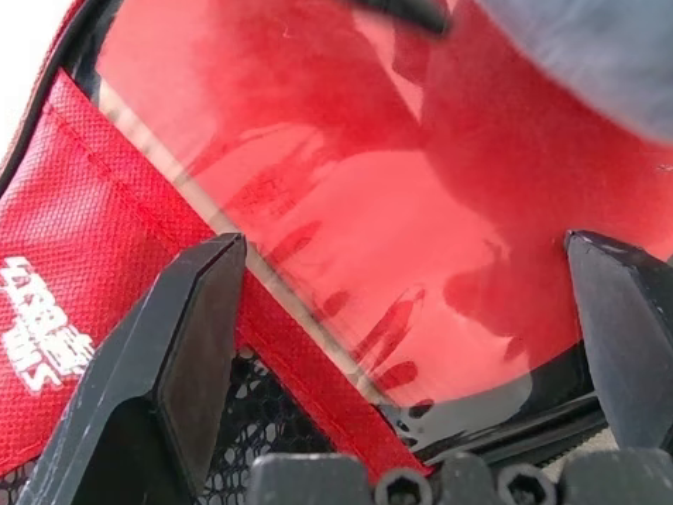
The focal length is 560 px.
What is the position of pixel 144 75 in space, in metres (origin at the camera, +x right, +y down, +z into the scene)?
(-0.048, -0.044, 0.139)

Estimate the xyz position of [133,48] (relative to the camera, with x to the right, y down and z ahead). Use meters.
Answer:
(-0.052, -0.052, 0.141)

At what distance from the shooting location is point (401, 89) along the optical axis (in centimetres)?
12.8

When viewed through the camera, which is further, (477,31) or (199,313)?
(477,31)

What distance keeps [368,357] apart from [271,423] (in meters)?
0.025

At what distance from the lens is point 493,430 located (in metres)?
0.114

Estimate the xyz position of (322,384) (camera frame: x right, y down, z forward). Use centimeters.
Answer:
(-0.3, 2.7, 11.6)

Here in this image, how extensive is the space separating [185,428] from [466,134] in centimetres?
8.4

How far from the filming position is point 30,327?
12.2 centimetres

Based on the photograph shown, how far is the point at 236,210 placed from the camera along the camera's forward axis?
5.12 inches

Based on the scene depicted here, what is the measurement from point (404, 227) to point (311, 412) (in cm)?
4.4

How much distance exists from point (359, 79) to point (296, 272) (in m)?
0.048

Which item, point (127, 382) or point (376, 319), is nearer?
point (127, 382)

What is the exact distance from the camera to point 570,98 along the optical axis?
0.121 metres

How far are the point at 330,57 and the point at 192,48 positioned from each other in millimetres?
36

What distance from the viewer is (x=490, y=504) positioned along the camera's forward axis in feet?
0.185

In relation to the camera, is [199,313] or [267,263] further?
[267,263]

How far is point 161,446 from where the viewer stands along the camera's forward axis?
0.081 m

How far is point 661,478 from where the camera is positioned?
5.7cm

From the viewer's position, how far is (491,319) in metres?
0.118
